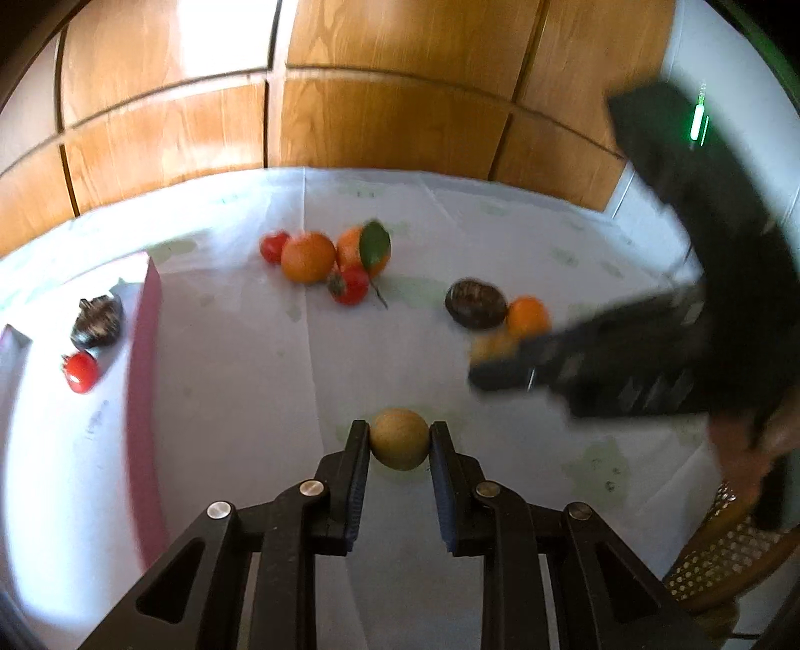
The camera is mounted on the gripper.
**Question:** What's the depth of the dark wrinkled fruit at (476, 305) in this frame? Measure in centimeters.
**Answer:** 20.5 centimeters

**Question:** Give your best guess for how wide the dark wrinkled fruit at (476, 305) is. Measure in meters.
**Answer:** 0.045 meters

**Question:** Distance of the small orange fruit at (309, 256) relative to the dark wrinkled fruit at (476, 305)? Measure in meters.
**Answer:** 0.119 meters

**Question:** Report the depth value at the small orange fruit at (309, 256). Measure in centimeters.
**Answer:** 19.7 centimeters

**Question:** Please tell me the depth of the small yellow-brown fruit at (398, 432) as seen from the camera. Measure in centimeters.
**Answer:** 10.7 centimeters

